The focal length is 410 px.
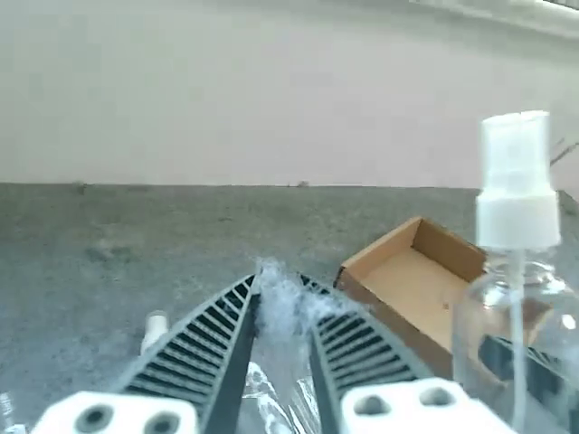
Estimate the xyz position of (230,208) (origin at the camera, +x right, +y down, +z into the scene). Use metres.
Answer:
(-0.070, -0.009, 0.480)

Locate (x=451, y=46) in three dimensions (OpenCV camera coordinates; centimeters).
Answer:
(19.0, -19.8, 47.9)

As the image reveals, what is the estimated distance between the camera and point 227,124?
454mm

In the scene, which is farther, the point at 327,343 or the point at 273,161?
the point at 273,161

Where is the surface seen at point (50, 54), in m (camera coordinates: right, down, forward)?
(-0.213, -0.144, 0.364)

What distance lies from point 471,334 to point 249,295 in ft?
0.270

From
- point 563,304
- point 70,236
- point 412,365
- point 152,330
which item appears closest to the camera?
point 412,365

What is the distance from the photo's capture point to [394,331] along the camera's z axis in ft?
1.121

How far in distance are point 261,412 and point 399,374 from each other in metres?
0.230

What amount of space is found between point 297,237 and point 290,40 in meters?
0.208

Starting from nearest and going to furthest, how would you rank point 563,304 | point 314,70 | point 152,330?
point 563,304 < point 152,330 < point 314,70

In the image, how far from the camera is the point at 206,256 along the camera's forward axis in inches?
16.02

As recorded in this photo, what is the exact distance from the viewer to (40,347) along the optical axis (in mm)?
298

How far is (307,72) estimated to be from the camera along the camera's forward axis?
44.6 centimetres

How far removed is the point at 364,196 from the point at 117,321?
0.345 meters

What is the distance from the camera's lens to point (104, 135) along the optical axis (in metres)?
0.422

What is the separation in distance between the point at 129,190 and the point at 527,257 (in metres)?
0.429

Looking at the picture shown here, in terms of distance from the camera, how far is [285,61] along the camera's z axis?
1.418ft

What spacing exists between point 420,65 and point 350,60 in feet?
0.299

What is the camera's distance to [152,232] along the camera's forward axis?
42.2 centimetres

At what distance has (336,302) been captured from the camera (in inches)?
4.24

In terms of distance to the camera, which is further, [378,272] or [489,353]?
[378,272]

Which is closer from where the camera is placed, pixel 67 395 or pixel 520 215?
pixel 520 215
